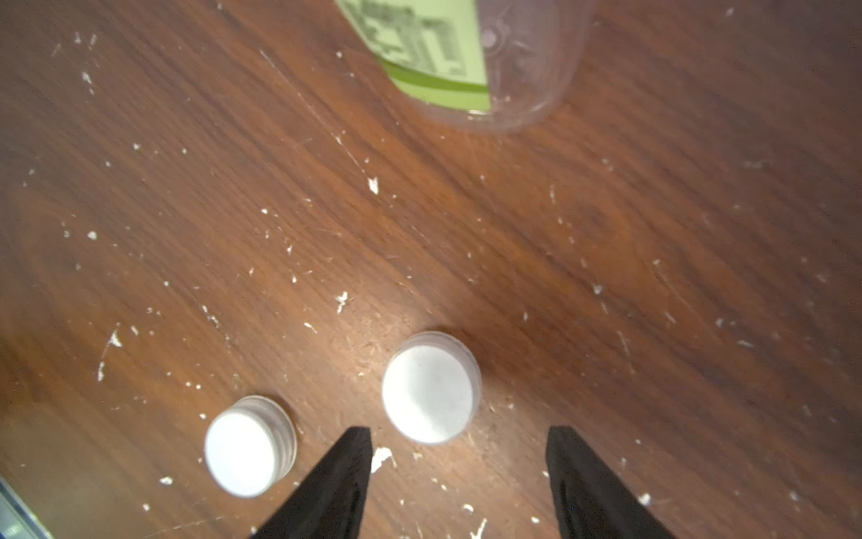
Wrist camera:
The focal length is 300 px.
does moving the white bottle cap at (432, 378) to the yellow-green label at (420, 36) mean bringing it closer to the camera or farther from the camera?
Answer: Closer.
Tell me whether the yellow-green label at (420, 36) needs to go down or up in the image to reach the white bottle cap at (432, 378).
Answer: Down.
